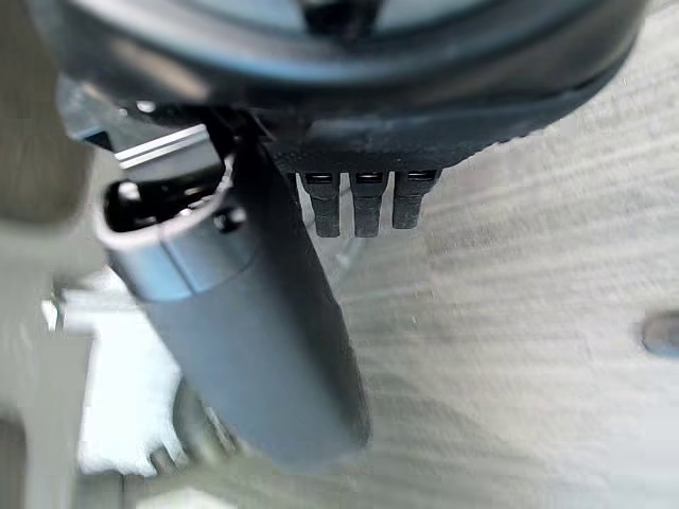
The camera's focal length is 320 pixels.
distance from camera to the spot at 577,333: 0.514 meters.
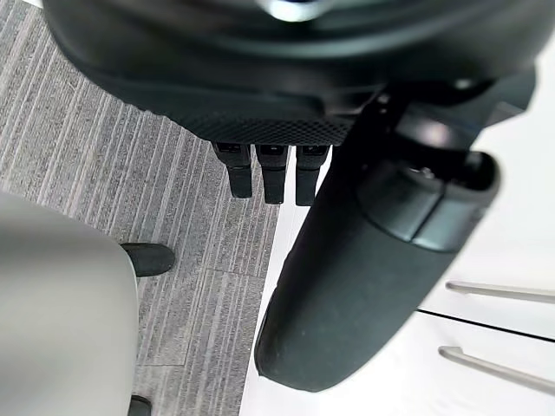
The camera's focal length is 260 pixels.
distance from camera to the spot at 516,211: 0.236 meters.
